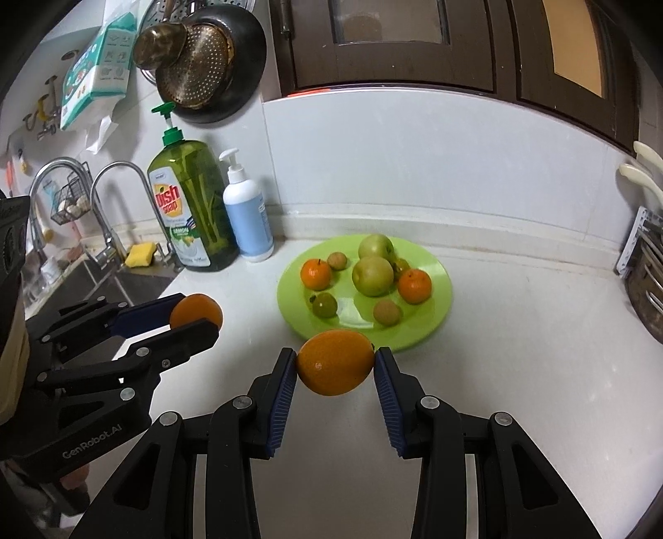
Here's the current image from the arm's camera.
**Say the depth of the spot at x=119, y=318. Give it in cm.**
11.2

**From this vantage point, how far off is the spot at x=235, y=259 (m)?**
0.427

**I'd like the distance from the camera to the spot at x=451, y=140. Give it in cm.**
29.4

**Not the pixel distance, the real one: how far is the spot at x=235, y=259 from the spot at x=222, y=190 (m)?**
0.123

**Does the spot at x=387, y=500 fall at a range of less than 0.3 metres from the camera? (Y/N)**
Y

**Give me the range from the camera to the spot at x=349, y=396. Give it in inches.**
8.9

